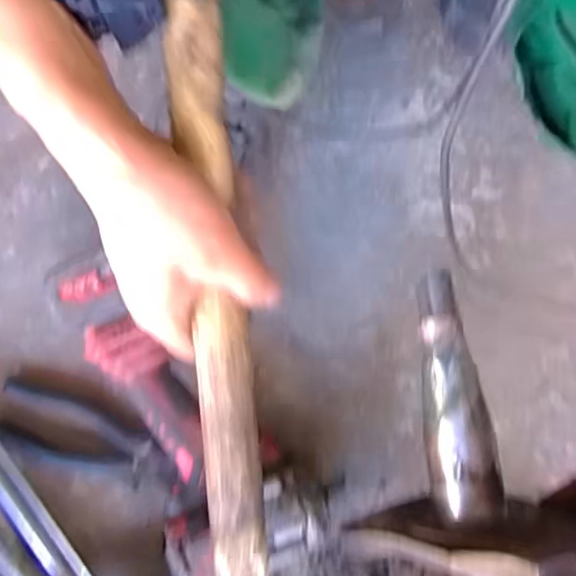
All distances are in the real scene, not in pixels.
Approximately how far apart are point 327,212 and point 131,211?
10.88 inches

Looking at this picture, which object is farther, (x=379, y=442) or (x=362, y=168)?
(x=362, y=168)

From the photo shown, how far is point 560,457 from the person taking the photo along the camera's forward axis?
0.479 metres

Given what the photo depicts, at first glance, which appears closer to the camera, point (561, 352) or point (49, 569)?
point (49, 569)

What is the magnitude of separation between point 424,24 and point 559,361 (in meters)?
0.340

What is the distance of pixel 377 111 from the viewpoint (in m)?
0.552

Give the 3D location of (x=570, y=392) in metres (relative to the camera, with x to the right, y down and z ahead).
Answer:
(0.240, 0.089, 0.491)

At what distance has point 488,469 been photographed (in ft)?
1.014

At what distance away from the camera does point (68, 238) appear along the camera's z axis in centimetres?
51.5

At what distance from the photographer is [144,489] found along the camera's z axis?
458 millimetres

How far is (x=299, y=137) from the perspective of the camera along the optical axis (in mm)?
543

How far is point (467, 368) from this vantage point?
321 millimetres

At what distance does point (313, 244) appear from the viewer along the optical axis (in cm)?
52.0

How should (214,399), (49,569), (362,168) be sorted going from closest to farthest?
(214,399)
(49,569)
(362,168)

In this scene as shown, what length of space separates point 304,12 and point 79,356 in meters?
0.333

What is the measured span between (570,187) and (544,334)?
141mm

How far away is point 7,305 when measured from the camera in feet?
1.626

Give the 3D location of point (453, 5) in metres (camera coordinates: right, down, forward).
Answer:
(0.152, -0.260, 0.552)

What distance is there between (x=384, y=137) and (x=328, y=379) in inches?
9.04

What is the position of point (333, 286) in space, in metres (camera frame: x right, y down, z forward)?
(0.040, -0.001, 0.512)

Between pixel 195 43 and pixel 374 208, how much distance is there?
0.262 meters

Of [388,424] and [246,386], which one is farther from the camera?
[388,424]

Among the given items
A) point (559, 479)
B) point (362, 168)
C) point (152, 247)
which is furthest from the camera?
point (362, 168)
